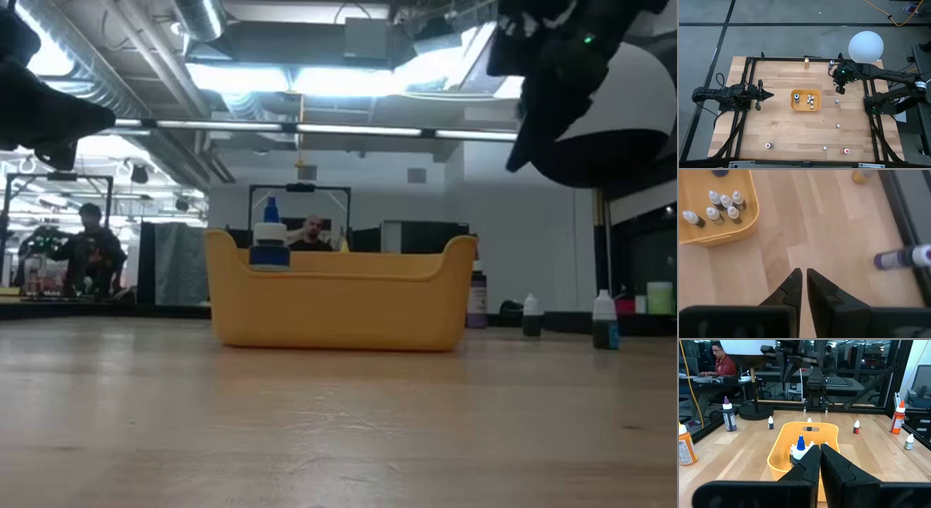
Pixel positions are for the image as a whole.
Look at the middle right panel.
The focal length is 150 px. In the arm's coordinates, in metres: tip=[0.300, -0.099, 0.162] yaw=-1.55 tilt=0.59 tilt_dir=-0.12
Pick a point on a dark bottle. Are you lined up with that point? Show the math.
Dark bottle: pixel (905, 257)
Spot straight below the gripper: (784, 285)
Offset right in the image: about 0.181 m
Offset up in the image: about 0.040 m
Image right, in the arm's axes = (cos(yaw), sin(yaw)) = (cos(-1.55), sin(-1.55)) = (0.021, -1.000)
Image up, in the arm's axes = (-sin(yaw), cos(yaw)) = (1.000, 0.021)
Move = offset right * image right + offset up * image up = 0.181 * (0.021, -1.000) + 0.040 * (1.000, 0.021) = (0.044, -0.180) m
Target = tip + move = (0.300, -0.099) + (0.044, -0.180) = (0.344, -0.279) m
Distance to move = sqrt(0.044^2 + (-0.180)^2) = 0.185 m
Lined up (within 0.02 m)? 0.185 >= 0.02, so no
